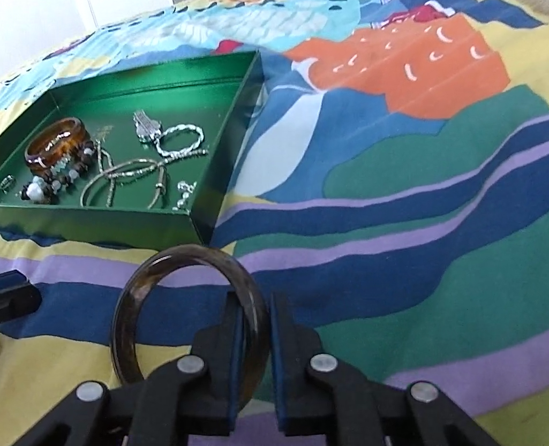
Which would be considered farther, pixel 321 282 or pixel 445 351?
pixel 321 282

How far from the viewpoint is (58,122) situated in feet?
0.97

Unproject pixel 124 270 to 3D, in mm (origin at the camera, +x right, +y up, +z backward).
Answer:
(-87, -28, -176)

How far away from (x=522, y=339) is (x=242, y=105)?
227 millimetres

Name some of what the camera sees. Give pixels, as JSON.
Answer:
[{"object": "dark brown bangle", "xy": [137, 307]}]

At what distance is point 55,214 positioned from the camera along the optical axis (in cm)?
17.9

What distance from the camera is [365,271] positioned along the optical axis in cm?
14.3

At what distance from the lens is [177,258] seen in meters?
0.13

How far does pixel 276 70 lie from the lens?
11.95 inches

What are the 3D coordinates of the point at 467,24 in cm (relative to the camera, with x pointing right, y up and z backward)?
(18.0, 17.9, -22.2)

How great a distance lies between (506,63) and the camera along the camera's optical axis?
0.535ft

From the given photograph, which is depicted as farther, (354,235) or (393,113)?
(393,113)

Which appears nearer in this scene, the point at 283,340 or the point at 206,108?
the point at 283,340

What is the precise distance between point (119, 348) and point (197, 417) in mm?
79

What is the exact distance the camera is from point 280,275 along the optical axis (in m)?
0.15

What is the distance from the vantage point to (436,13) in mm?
294

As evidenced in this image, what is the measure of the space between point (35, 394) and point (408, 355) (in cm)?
18.3

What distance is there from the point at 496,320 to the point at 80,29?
2870 millimetres
